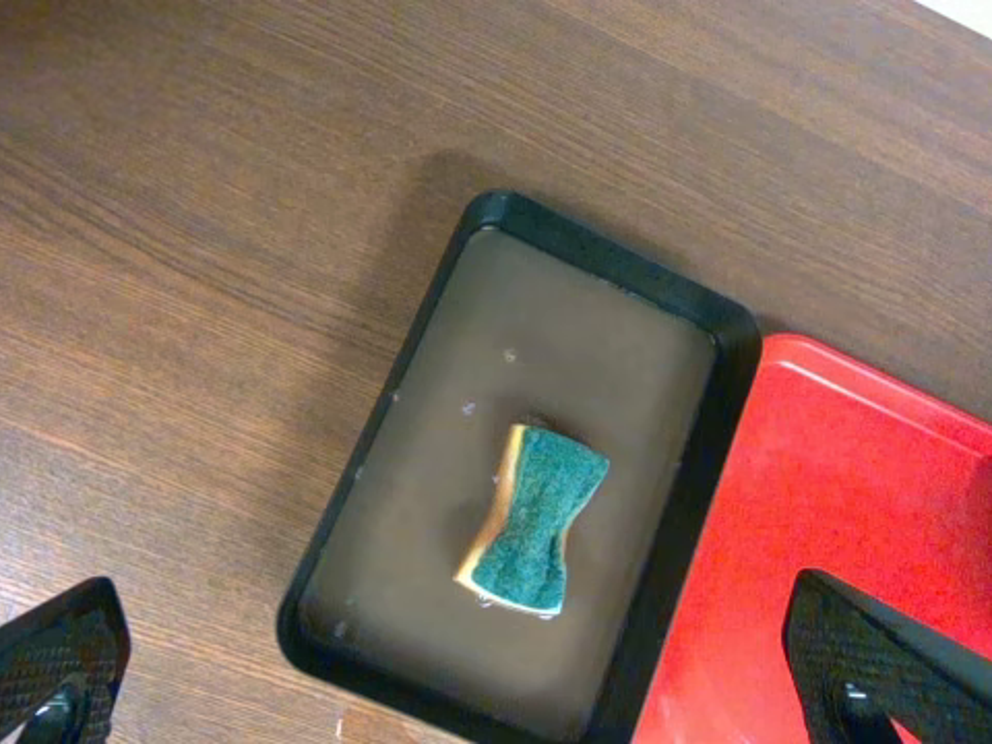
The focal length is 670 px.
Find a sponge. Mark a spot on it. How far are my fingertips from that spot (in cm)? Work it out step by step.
Where the fingertips would meet: pixel (453, 610), depth ≈ 9.5 cm
Sponge: pixel (552, 472), depth ≈ 36.4 cm
Forward = object depth - fingertip depth = 36.4 - 9.5 = 26.9 cm
Right of the fingertips ≈ 5.1 cm
Down from the fingertips ≈ 2.0 cm
Distance = sqrt(forward^2 + right^2 + down^2) = sqrt(26.9^2 + 5.1^2 + 2.0^2) = 27.5 cm
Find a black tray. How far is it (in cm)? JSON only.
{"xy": [503, 209], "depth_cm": 39.2}
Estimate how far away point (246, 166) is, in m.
0.39
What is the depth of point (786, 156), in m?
0.46
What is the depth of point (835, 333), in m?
0.44
